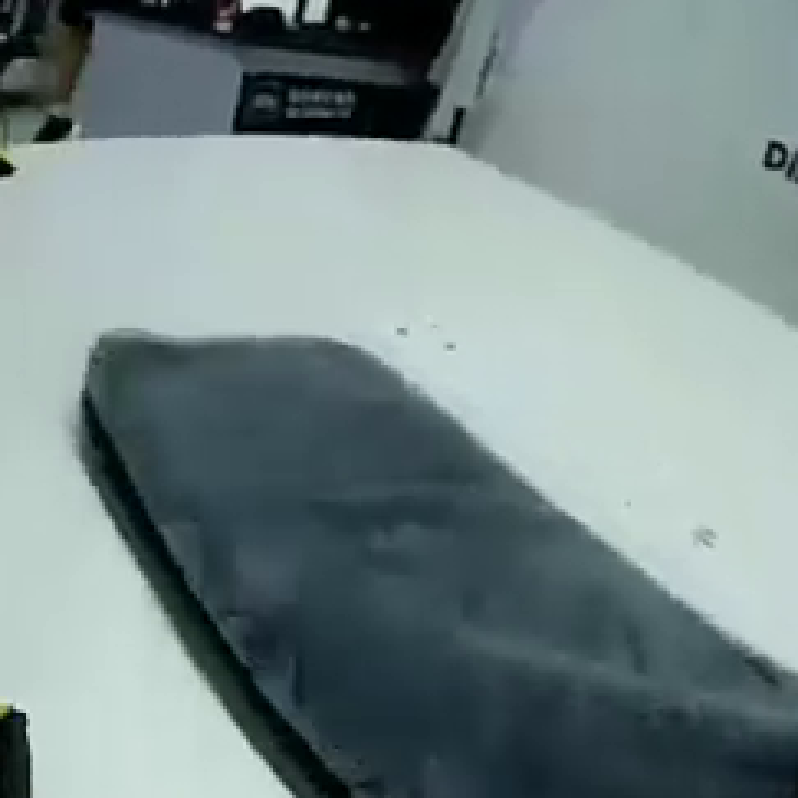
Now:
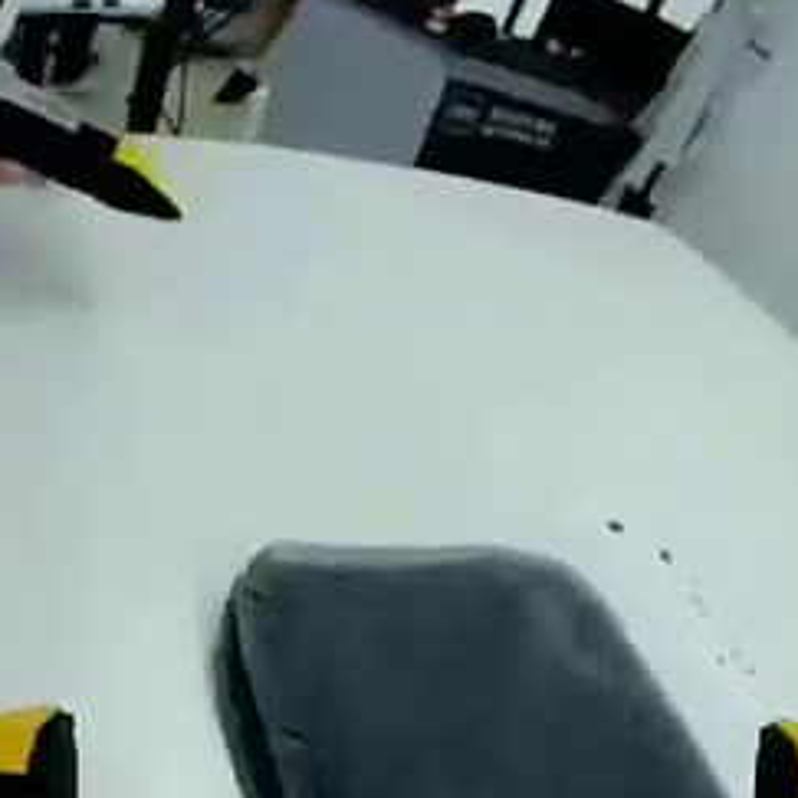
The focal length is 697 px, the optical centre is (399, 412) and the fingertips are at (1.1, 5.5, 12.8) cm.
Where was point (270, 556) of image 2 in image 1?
[113, 335]
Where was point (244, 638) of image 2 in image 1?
[94, 394]
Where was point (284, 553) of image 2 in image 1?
[126, 334]
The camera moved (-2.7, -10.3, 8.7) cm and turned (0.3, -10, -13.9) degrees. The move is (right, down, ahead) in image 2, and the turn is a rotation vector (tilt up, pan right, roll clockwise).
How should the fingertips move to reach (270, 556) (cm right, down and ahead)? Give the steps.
Same point in image 1: (113, 335)
Lens distortion: large, but it mostly cancels out here
Without the rotation = (113, 335) rotated by (-0.3, 10, 13.9) degrees = (270, 294)
Parallax in y = 294 - 556 = -262 px
Pixels from centre = 294 - 412 = -118 px
Depth = (focal length * move down - pixels from centre * move ahead) / parallax = (697 * (-10.3) - (-118) * 8.7) / (-262) = (-7179.1 - (-1026.6)) / (-262) = -6152.5 / (-262) = 23.5 cm
Right of the camera ≈ -4.5 cm
Down from the camera ≈ 5.0 cm
Offset = (right, down, depth) - fingertips = (-4.5, 5.0, 23.5) - (1.1, 5.5, 12.8) = (-5.6, -0.5, 10.7) cm
Would closing now pinch that exact spot? no
